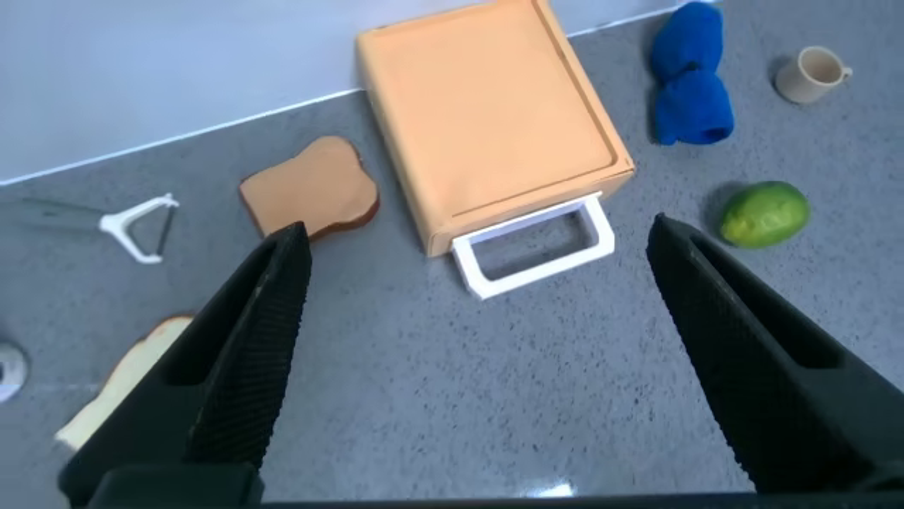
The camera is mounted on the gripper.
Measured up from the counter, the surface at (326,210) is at 2.3 cm.
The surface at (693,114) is 4.4 cm above the counter.
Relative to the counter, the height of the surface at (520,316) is 0.0 cm.
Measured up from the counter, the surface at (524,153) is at 7.6 cm.
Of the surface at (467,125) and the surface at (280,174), the surface at (280,174) is lower.
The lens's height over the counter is 42.9 cm.
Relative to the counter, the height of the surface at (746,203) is 4.8 cm.
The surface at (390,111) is 7.6 cm above the counter.
